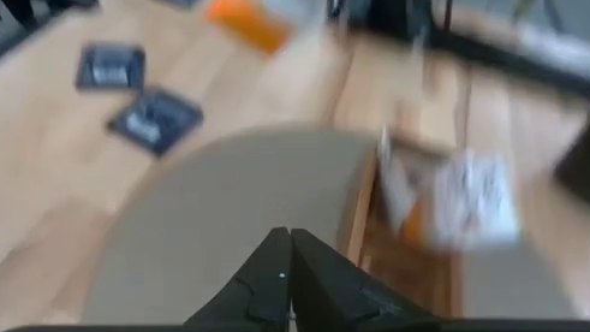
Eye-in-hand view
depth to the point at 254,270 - 7.6 centimetres
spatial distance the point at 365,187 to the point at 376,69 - 25.9 centimetres
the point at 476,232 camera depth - 27.8 centimetres
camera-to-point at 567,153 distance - 44.0 centimetres
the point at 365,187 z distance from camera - 29.7 centimetres
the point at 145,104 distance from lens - 36.7 centimetres
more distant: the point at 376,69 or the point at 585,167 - the point at 376,69
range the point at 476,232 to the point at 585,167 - 21.6 centimetres
